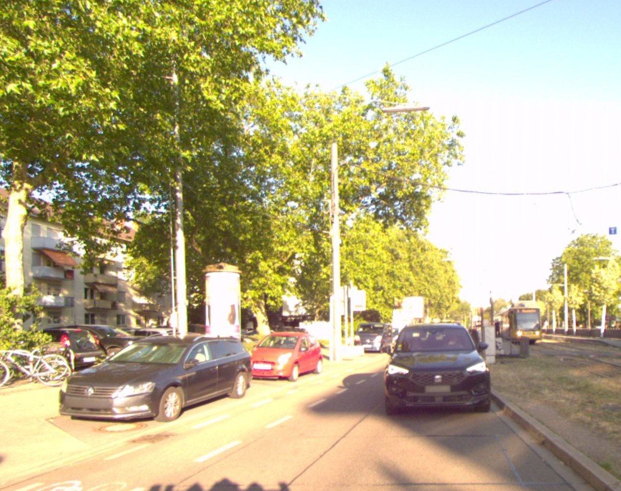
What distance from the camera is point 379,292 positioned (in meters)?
56.6

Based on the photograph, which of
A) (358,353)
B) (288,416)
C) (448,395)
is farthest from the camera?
(358,353)

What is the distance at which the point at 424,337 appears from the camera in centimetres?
899

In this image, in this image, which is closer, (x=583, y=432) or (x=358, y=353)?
(x=583, y=432)

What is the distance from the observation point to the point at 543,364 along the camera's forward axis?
1555 cm

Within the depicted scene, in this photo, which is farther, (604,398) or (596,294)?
(596,294)

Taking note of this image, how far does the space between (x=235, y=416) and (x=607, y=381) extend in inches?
370

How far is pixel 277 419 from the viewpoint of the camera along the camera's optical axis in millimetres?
8967

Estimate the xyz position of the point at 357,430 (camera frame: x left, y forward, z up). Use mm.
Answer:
(-781, 7351, -3028)

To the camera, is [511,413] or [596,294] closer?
[511,413]

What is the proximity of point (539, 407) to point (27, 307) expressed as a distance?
1306 cm

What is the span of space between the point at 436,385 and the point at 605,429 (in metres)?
2.58

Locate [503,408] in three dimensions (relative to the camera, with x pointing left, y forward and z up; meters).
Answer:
(-3.50, 7.67, -2.90)

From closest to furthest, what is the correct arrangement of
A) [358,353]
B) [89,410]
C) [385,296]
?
1. [89,410]
2. [358,353]
3. [385,296]

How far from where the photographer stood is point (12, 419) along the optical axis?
9252 millimetres

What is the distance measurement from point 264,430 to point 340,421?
1.40 m

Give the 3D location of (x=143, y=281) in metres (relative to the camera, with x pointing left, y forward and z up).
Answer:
(16.37, 52.51, -4.06)

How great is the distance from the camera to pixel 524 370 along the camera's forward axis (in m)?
13.9

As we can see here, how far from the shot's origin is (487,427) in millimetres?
6812

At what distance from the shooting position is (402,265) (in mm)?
56287

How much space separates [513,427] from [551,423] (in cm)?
61

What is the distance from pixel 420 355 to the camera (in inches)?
332

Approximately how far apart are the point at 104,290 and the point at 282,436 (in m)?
53.8
